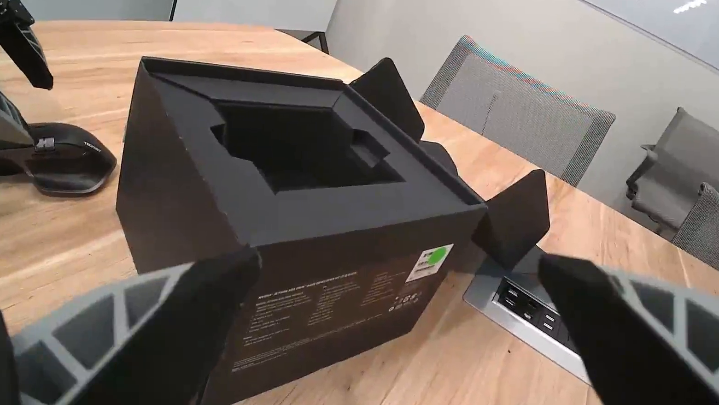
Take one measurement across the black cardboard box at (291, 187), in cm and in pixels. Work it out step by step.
Real size ≈ 26.7 cm
Edges: (243, 68), (358, 352)
Size in the image = √((358 − 243)² + (352 − 68)²) = 306 px
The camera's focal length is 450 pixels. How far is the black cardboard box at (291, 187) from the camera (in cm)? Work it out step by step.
Depth = focal length × real size / size in the image = 450 × 26.7 / 306 = 39.3 cm
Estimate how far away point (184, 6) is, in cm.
207.5
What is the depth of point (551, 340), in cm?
48.8
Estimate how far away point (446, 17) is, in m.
2.839
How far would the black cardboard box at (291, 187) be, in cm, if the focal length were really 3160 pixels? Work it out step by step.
Depth = focal length × real size / size in the image = 3160 × 26.7 / 306 = 275.7 cm
